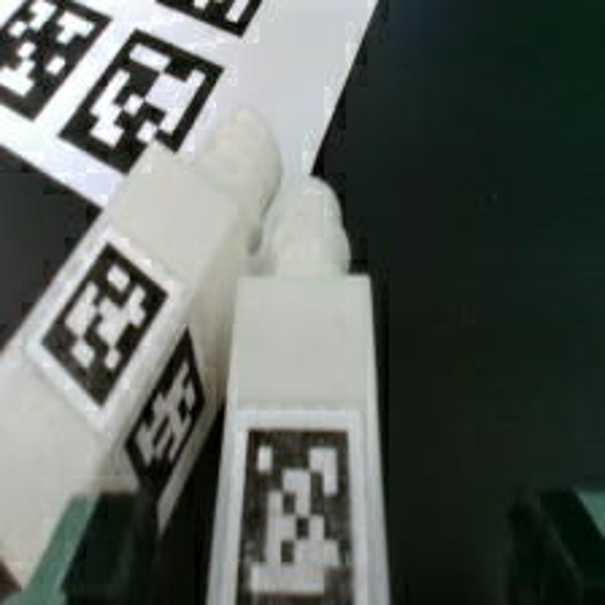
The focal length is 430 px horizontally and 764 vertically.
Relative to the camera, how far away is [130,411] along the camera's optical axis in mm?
84

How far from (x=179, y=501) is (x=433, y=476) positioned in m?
0.065

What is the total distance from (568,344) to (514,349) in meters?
0.016

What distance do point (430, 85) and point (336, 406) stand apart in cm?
11.6

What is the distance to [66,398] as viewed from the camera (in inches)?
3.32

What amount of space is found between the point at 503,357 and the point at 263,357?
74 mm

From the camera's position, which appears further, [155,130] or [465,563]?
[155,130]

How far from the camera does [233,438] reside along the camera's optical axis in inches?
3.18

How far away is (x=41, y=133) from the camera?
0.165 metres

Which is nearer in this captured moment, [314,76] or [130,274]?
[130,274]

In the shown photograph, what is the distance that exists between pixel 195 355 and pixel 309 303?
0.094 feet

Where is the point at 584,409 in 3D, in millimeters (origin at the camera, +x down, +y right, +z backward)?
(17, 75, -116)

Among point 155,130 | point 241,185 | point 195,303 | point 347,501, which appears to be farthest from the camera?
point 155,130

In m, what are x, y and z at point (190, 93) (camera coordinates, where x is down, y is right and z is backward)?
(-0.047, -0.047, -0.173)

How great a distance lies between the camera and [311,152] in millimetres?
158

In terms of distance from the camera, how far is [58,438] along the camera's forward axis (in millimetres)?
81

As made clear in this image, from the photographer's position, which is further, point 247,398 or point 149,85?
point 149,85

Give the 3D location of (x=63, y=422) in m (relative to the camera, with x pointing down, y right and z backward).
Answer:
(0.014, -0.047, -0.082)

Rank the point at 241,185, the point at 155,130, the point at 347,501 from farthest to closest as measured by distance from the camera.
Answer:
the point at 155,130 > the point at 241,185 > the point at 347,501

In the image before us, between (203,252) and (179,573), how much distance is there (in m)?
0.043

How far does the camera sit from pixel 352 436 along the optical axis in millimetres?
80

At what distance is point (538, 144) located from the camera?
0.157 m

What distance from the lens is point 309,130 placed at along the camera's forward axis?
0.162 metres
